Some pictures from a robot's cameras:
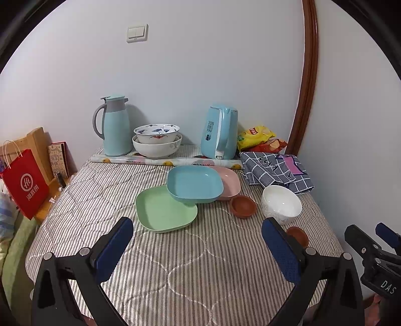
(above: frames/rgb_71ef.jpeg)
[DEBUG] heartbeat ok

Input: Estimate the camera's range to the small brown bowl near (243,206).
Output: 398mm
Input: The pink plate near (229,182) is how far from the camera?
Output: 493mm
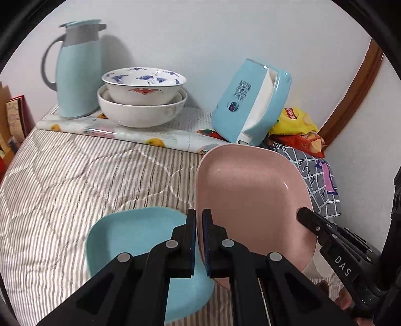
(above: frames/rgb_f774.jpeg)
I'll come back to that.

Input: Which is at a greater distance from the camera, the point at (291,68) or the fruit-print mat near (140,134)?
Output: the point at (291,68)
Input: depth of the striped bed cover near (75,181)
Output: 197mm
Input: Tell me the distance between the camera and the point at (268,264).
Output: 63mm
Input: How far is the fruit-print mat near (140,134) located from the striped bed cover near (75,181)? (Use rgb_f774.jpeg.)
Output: 147mm
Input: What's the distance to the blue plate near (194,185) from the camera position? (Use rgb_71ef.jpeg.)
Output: 415mm
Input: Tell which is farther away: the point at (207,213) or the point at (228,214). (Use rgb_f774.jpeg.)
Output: the point at (228,214)
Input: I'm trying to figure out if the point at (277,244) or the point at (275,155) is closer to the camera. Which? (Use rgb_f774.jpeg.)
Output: the point at (277,244)
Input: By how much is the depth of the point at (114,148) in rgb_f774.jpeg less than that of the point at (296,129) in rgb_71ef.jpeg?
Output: 398mm
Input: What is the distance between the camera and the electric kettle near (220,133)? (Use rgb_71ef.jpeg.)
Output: 480mm
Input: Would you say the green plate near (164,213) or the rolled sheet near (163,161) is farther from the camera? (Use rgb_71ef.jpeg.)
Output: the rolled sheet
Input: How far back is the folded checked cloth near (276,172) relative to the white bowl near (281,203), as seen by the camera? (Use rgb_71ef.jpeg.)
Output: 110mm
